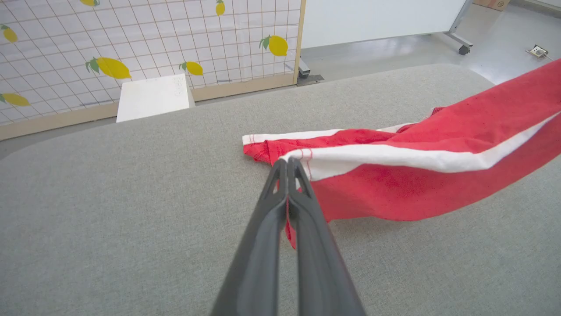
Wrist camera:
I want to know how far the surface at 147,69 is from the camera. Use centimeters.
75.4 centimeters.
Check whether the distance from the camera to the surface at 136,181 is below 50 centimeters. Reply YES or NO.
YES.
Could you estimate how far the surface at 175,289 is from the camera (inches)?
8.5 inches.
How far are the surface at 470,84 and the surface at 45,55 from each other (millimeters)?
1180 millimeters.
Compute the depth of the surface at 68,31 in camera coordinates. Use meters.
0.590 meters.
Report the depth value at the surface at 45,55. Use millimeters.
610 millimeters.
